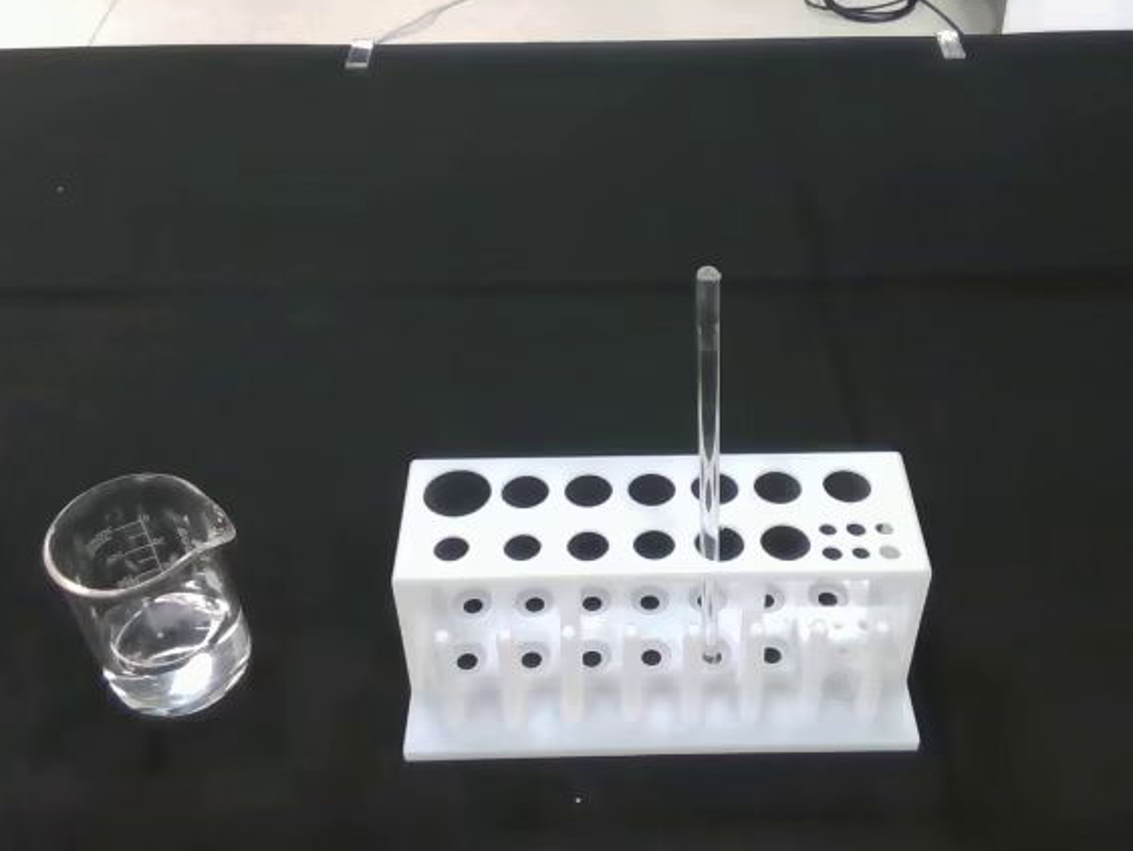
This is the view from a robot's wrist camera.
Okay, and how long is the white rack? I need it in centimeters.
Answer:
23
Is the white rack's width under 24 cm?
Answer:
Yes.
